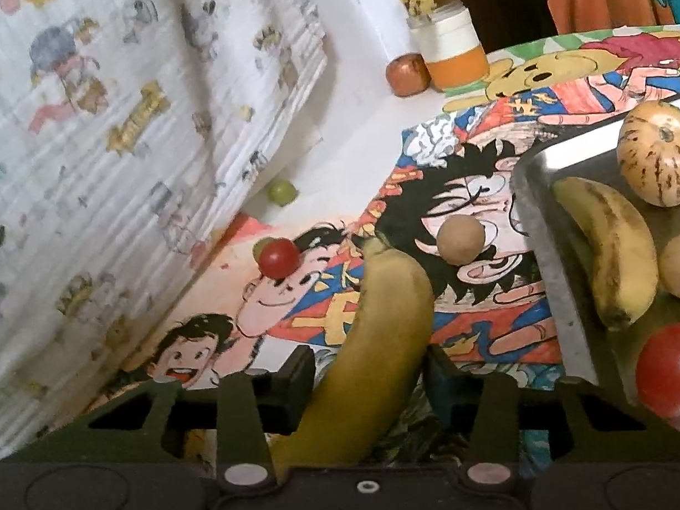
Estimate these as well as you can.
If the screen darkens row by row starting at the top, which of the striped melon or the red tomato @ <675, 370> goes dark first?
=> the striped melon
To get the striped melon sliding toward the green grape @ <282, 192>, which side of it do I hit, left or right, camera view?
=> right
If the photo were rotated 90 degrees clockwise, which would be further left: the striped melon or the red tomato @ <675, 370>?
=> the red tomato
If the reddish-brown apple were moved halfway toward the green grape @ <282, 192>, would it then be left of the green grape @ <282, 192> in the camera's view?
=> no
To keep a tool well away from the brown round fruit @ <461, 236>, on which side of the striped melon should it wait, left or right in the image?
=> right
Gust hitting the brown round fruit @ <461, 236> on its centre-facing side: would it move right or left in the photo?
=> right
